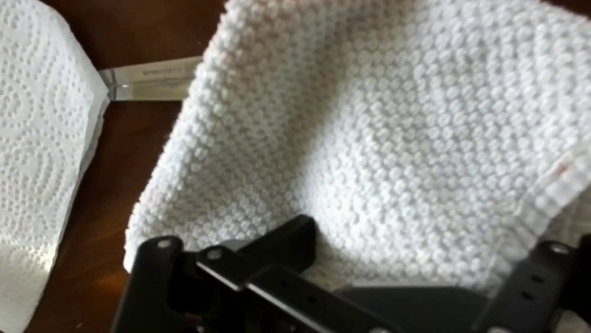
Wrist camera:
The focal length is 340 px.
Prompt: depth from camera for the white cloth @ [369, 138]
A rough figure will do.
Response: 12 cm

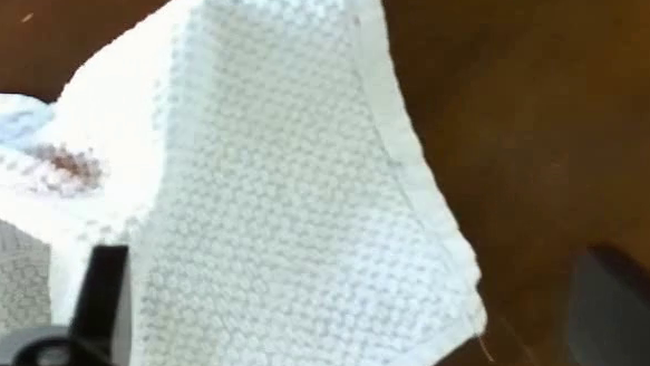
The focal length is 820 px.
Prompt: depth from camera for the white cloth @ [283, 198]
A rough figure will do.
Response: 27 cm

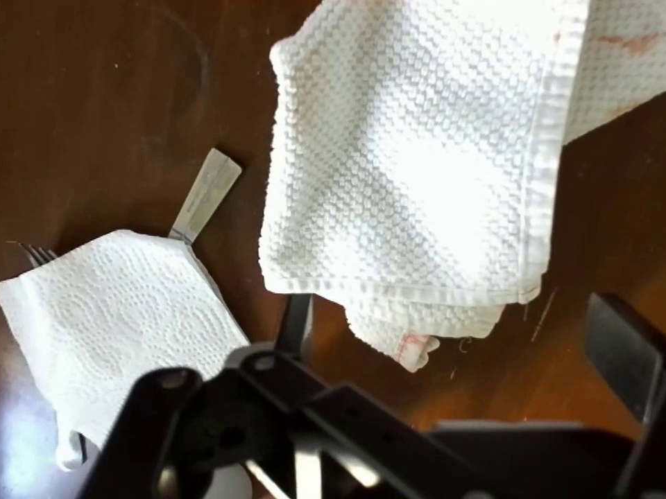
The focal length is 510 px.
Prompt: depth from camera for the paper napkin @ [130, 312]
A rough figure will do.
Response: 30 cm

